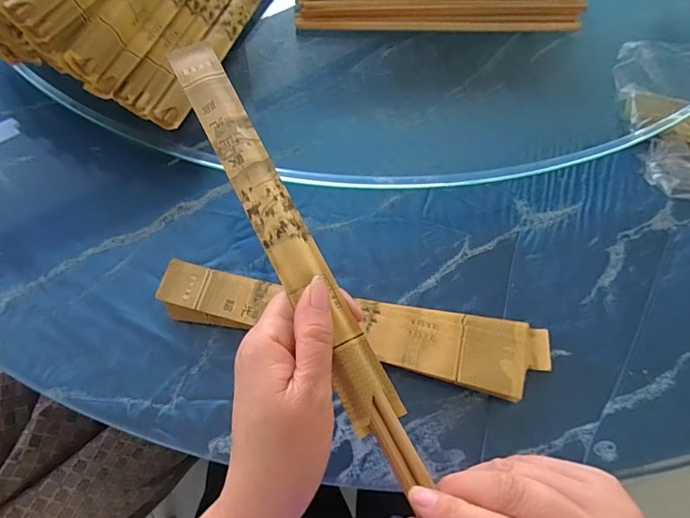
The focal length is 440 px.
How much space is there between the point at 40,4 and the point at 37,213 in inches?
6.38

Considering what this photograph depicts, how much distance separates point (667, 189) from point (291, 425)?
0.375 meters

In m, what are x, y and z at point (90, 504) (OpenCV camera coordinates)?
(-0.291, 0.280, 0.472)

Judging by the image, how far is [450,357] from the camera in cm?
31.4

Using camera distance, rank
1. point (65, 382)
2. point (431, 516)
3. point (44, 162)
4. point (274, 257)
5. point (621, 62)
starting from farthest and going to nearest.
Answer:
point (621, 62), point (44, 162), point (65, 382), point (274, 257), point (431, 516)

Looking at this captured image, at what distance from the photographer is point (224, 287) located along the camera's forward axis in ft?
1.052

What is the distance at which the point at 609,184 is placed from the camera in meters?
0.405

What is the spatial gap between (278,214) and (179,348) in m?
0.143

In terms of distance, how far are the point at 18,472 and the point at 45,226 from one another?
28.9 cm

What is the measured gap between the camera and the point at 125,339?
316 millimetres

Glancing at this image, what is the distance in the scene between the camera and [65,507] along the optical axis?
0.452 m

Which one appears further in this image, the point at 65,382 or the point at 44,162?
the point at 44,162

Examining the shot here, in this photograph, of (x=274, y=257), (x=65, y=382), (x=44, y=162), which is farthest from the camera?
(x=44, y=162)

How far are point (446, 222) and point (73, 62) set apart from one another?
322 millimetres

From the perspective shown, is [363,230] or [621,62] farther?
[621,62]

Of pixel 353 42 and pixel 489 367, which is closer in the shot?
pixel 489 367

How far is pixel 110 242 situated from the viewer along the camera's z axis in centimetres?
34.5

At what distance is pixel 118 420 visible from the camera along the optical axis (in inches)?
11.53

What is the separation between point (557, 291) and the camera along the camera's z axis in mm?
358

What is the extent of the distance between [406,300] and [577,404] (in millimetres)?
135

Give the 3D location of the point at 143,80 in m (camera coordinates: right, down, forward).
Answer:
(-0.166, -0.147, 0.345)

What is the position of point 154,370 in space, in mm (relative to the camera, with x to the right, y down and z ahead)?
(-140, 82, 308)

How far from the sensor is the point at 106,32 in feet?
1.087
